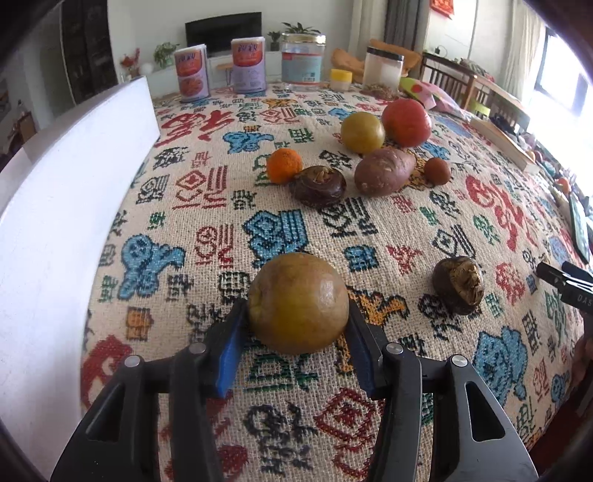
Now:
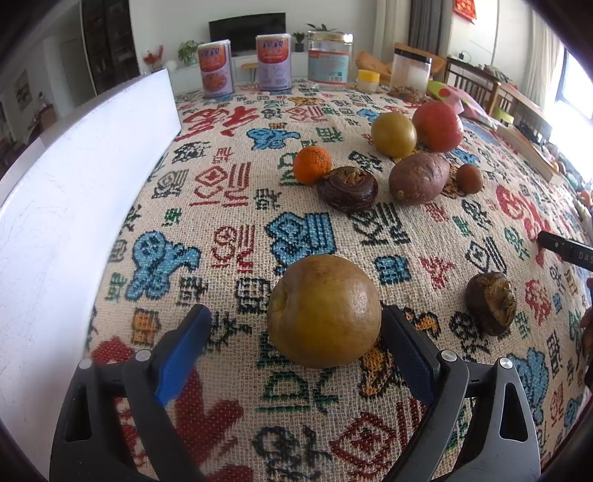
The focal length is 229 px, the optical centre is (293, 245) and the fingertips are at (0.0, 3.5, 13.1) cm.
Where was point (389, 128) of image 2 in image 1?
[357, 127]
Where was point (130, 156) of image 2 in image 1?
[114, 164]
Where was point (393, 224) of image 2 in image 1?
[361, 217]
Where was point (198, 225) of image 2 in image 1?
[181, 227]
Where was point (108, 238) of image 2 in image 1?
[97, 245]
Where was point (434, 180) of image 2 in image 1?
[397, 171]
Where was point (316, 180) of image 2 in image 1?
[288, 180]
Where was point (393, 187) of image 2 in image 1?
[357, 181]
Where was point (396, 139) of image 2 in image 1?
[363, 137]
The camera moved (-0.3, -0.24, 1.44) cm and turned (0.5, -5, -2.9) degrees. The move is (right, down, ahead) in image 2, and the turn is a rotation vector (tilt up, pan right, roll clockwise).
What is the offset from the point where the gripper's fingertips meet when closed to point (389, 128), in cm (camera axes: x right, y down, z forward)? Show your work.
Match in image 1: (357, 127)
Lens distortion: too large to triangulate
Depth ≈ 18.6 cm
Right of the camera ≈ 9.3 cm
Down from the camera ≈ -11.3 cm
Offset = (right, down, depth) − fingertips = (9.3, -11.3, 18.6) − (0.0, 3.5, 13.1) = (9.3, -14.8, 5.5) cm
Would closing now pinch that exact spot? no
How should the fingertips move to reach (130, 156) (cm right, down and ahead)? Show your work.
Match in image 1: (114, 164)
Lens distortion: too large to triangulate
Depth ≈ 16.1 cm
Right of the camera ≈ -15.1 cm
Down from the camera ≈ -8.3 cm
Offset = (right, down, depth) − fingertips = (-15.1, -8.3, 16.1) − (0.0, 3.5, 13.1) = (-15.1, -11.8, 3.0) cm
Would closing now pinch that exact spot? no
